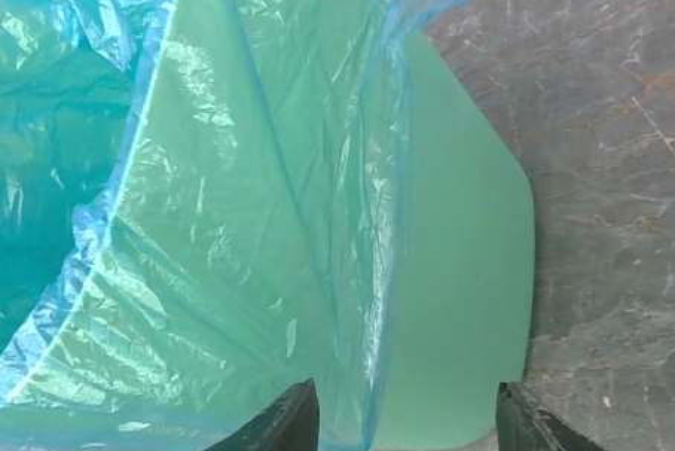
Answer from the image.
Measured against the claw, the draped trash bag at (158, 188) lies left.
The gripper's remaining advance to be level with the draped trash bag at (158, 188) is 1.0 inches.
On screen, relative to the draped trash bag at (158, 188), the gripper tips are lower.
